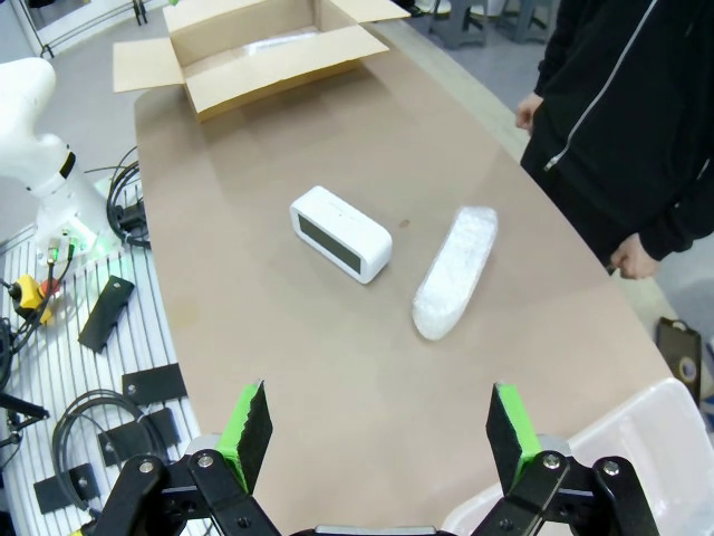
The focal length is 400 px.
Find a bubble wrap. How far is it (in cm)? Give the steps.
Location: (447, 287)
Edge pixels: (434, 261), (476, 282)
Size in pixels = sqrt((476 - 434)^2 + (282 - 261)^2) = 47 px
Real size: about 5.3 cm
Depth = focal length * real size / size in pixels = 400 * 5.3 / 47 = 45.1 cm
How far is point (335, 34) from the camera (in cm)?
65.5
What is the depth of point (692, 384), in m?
1.308
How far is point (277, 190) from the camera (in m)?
0.605
